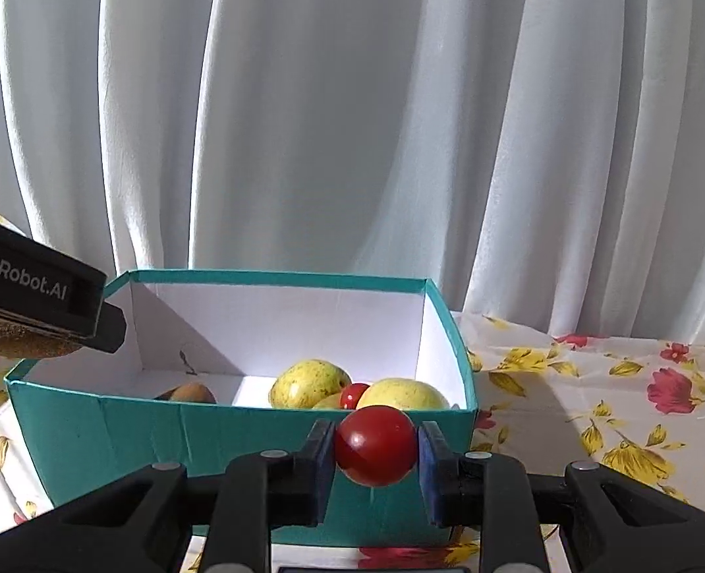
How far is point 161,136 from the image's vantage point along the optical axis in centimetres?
52.1

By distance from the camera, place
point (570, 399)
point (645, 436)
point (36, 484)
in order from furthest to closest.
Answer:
point (570, 399) > point (645, 436) > point (36, 484)

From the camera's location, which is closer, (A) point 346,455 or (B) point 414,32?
(A) point 346,455

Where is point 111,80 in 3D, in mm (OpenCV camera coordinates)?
(-267, -229, 463)

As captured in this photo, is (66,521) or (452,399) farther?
(452,399)

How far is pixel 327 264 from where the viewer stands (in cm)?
59.2

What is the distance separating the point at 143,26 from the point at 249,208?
0.249 meters

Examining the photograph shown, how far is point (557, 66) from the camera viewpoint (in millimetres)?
468

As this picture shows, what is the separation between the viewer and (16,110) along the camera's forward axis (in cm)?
47.9

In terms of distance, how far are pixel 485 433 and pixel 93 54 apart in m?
0.615

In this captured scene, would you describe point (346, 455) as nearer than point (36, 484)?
Yes

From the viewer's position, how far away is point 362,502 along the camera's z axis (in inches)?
10.37

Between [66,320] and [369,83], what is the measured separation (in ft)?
1.534

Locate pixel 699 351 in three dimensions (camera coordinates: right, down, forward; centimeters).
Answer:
(44.3, 7.7, 51.2)

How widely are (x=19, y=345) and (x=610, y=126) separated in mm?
568

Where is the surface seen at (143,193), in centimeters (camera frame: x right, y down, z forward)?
(-24.4, -11.0, 53.1)

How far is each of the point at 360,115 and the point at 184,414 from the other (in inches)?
15.44

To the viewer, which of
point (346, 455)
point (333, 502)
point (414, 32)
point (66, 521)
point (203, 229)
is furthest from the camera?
point (203, 229)

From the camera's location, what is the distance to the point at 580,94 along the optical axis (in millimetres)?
474

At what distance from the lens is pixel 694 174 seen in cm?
51.8

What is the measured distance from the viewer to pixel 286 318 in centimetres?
44.6

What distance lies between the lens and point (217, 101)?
1.588 ft

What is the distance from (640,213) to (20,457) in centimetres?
69.9
